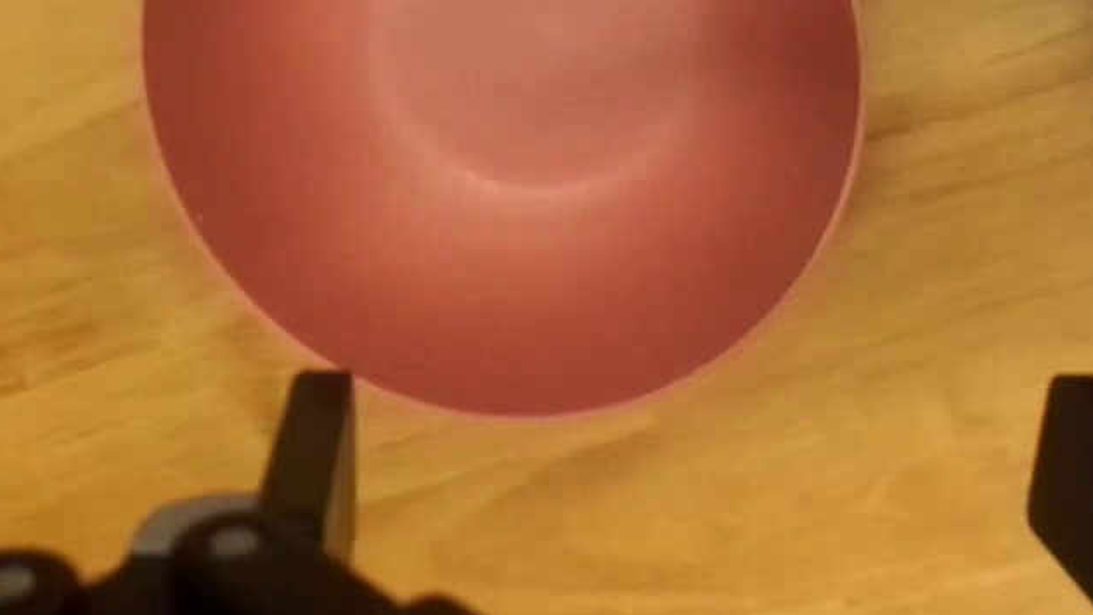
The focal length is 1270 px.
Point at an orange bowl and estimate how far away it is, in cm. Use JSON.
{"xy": [501, 37], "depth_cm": 36.4}
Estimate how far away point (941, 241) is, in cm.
35.8
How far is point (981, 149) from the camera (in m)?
0.345
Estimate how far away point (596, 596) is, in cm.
44.2
